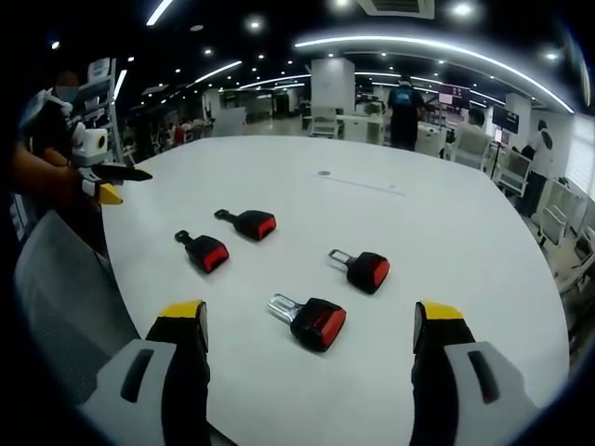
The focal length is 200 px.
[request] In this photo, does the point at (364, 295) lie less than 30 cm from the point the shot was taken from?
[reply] Yes
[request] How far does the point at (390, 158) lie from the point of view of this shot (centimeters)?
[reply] 78.9
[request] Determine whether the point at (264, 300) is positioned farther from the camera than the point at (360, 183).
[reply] No
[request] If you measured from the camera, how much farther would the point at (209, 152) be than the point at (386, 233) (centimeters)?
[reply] 71.3
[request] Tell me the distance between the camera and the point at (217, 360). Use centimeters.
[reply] 16.2
